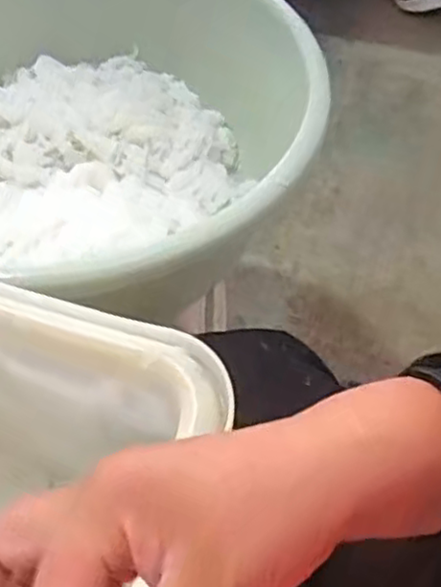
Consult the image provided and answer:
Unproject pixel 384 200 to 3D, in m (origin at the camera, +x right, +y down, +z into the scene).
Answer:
(0.279, -0.158, 1.178)

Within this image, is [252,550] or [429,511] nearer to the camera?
[252,550]

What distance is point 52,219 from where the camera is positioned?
623 mm

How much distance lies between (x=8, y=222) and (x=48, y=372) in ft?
0.788

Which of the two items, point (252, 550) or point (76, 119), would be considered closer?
point (252, 550)

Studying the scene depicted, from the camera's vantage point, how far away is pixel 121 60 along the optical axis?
2.694 feet

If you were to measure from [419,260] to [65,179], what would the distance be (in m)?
0.638

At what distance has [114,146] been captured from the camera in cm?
73.3

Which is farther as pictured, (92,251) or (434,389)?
(92,251)

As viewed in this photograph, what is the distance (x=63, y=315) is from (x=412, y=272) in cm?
78.1

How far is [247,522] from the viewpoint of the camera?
212 millimetres

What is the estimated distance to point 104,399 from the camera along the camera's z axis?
1.477 feet

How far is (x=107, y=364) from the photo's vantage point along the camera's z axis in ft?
1.386

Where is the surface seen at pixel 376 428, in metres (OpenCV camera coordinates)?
(0.054, 0.047, 0.242)

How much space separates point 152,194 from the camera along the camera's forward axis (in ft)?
2.228

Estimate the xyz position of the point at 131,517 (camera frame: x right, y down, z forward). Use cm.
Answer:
(-2.7, 6.7, 21.4)

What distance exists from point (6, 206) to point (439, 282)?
69.4 cm

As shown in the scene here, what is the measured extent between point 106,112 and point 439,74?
83.8cm

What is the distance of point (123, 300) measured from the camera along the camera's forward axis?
512mm

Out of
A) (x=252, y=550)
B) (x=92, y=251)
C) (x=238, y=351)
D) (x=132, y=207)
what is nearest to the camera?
(x=252, y=550)

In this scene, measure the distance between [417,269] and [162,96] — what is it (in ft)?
1.721

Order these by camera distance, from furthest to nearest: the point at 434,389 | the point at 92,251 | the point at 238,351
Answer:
the point at 92,251 > the point at 238,351 > the point at 434,389

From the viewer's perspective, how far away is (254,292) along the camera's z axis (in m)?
1.028
